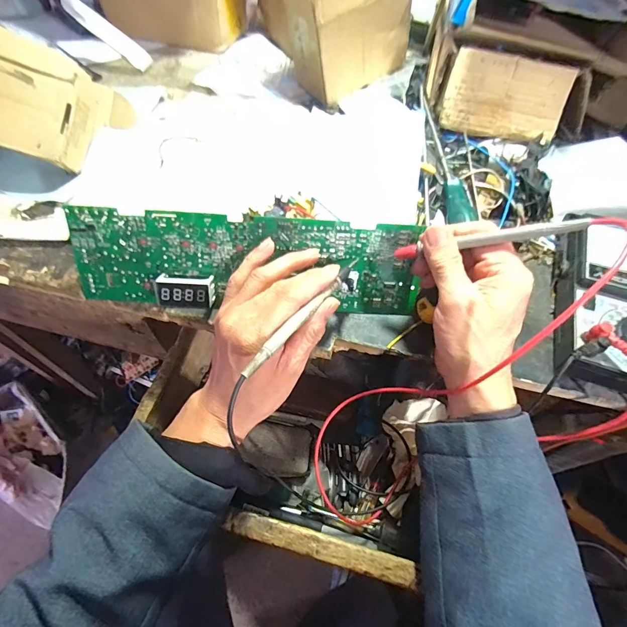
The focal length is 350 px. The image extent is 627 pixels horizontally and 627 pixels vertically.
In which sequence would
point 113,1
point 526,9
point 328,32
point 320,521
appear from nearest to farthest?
1. point 320,521
2. point 328,32
3. point 526,9
4. point 113,1

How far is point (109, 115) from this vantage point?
1.541 feet

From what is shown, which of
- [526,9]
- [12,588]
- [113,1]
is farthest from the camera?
[113,1]

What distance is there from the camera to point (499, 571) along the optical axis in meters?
0.230

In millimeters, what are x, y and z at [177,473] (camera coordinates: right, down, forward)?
(-102, 120, 264)

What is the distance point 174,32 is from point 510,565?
0.830 metres

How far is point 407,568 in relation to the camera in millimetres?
295

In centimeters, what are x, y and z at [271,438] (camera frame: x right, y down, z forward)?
(-4.9, 14.5, 40.7)

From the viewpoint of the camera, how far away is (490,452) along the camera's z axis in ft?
0.802

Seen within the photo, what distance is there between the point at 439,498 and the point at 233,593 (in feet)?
2.765

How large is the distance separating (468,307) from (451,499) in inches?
5.60

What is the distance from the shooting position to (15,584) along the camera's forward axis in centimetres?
25.2

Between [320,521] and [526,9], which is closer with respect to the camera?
[320,521]

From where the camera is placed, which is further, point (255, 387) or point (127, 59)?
point (127, 59)

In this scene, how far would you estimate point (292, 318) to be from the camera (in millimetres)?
255

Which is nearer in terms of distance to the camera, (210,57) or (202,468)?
(202,468)

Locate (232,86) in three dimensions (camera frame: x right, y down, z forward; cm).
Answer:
(-12.4, -34.8, 54.1)

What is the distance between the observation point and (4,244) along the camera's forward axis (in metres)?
0.361

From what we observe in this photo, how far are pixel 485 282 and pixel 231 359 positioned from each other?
193 millimetres

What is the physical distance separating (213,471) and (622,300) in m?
0.377

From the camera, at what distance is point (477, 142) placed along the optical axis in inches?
17.55

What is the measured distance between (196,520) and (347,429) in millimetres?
222

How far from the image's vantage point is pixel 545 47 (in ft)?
1.353
